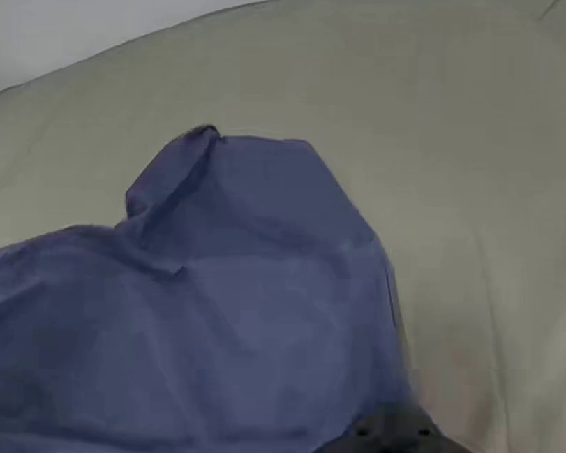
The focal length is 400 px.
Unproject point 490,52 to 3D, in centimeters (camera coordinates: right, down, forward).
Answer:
(25.1, -22.7, 42.4)

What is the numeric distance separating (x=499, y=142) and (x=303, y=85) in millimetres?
253

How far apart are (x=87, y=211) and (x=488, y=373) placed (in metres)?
0.399

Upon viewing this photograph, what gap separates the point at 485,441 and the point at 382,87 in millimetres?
371

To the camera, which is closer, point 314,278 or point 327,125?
point 314,278

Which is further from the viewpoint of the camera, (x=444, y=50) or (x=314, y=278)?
(x=444, y=50)

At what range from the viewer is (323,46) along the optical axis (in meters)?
0.558

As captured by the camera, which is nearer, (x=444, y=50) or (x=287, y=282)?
(x=287, y=282)

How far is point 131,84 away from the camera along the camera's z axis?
67.0 centimetres

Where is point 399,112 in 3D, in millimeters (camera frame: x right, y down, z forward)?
(112, -115, 373)

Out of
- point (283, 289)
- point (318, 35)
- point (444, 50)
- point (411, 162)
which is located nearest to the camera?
point (283, 289)

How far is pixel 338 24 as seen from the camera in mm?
636

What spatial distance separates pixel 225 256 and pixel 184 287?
3.3 centimetres

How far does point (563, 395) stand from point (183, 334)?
0.219 metres

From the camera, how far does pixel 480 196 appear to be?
270 mm

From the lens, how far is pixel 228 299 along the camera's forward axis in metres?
0.238

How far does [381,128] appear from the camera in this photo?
1.185 ft

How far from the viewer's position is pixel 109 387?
225 mm

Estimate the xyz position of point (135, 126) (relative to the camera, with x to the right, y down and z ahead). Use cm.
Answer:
(-20.5, -13.2, 51.8)

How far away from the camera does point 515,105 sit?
0.334m

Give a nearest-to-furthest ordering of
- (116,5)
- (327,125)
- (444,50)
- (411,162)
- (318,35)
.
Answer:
1. (411,162)
2. (327,125)
3. (444,50)
4. (318,35)
5. (116,5)

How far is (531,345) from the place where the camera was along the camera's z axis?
18.4 cm

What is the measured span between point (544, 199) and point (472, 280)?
3.77 inches
